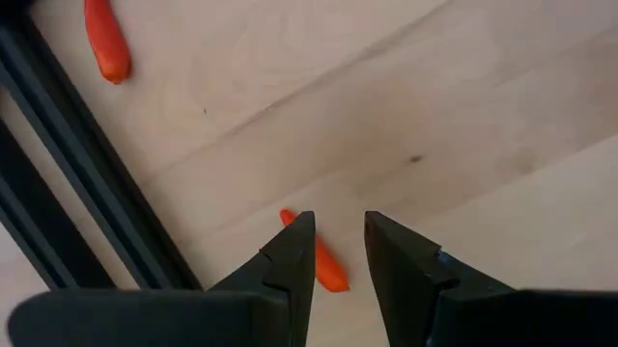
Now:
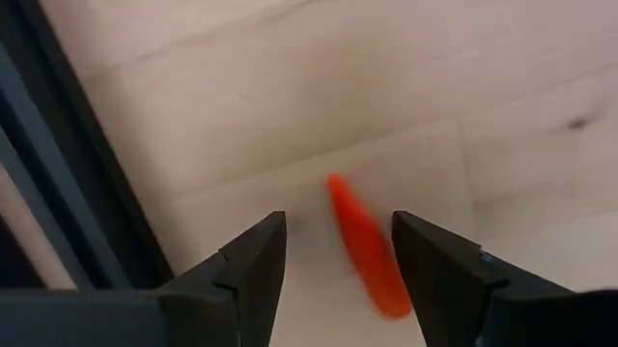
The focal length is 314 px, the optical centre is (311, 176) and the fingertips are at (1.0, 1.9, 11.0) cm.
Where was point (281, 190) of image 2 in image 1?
[257, 224]
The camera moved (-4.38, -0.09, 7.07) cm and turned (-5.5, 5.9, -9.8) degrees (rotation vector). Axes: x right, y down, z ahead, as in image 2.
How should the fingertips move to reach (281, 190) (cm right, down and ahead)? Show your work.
In image 1: (257, 224)
Lens distortion: small
Without the rotation = (257, 224) rotated by (5.5, -5.9, 9.8) degrees = (219, 182)
Parallax in x = 219 − 281 = -62 px
Pixels from centre = 219 − 311 = -92 px
Depth = (focal length × move right − pixels from centre × move ahead) / parallax = (314 × (-4.38) − (-92) × 7.07) / (-62) = (-1375.32 − (-650.44)) / (-62) = -724.88 / (-62) = 11.7 cm
Right of the camera = (x − centre x) × depth / focal length = (281 − 311) × 11.7 / 314 = -1.1 cm
Down from the camera = (y − centre y) × depth / focal length = (190 − 176) × 11.7 / 314 = 0.5 cm
Offset = (right, down, depth) − fingertips = (-1.1, 0.5, 11.7) − (1.0, 1.9, 11.0) = (-2.1, -1.4, 0.7) cm
Would closing now pinch that exact spot? maybe
